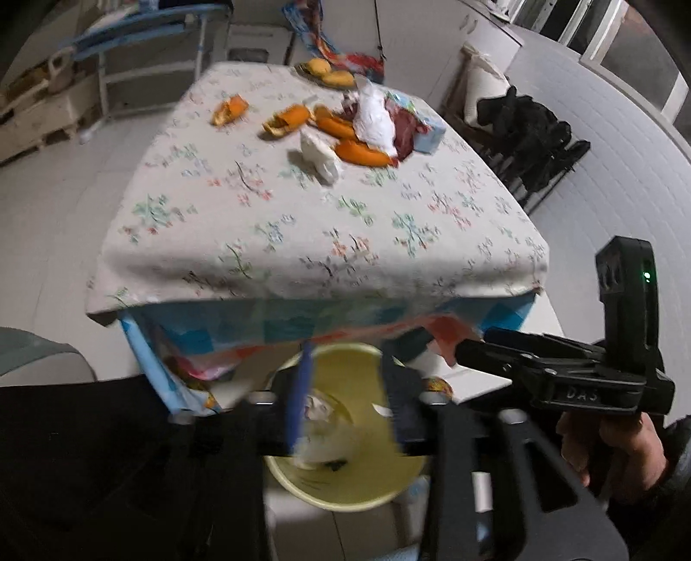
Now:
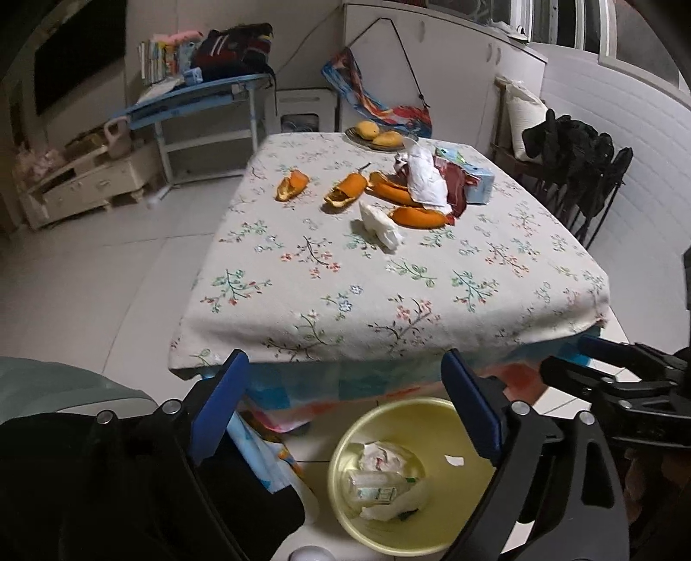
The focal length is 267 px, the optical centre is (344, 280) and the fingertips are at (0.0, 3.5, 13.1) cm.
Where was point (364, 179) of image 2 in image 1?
[307, 111]
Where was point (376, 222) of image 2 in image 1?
[316, 152]
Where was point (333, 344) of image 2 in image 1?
[260, 279]
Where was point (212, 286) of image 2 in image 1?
[132, 214]
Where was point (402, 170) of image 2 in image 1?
[350, 107]
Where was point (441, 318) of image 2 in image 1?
[378, 258]
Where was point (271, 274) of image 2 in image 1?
[197, 200]
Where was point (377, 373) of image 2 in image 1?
[305, 315]
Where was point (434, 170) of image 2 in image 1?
[384, 112]
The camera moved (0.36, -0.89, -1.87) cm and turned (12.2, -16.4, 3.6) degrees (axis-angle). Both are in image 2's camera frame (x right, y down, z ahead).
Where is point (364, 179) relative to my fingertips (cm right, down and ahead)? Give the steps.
In image 1: (307, 111)
Lens distortion: too large to triangulate
Depth ≈ 32.4 cm
Right of the camera ≈ 2.6 cm
Down from the camera ≈ -12.9 cm
From the fingertips = (right, down, depth) − fingertips = (2.6, -12.9, 32.4) − (0.0, 3.5, 13.1) = (2.6, -16.4, 19.3) cm
If I closed now, would that point be between the fingertips? no
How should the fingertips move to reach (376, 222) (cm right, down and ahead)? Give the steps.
In image 1: (316, 152)
Lens distortion: too large to triangulate
Depth ≈ 24.1 cm
Right of the camera ≈ 3.0 cm
Down from the camera ≈ -5.4 cm
From the fingertips = (right, down, depth) − fingertips = (3.0, -5.4, 24.1) − (0.0, 3.5, 13.1) = (3.0, -8.9, 11.0) cm
If I closed now, would that point be between the fingertips? no
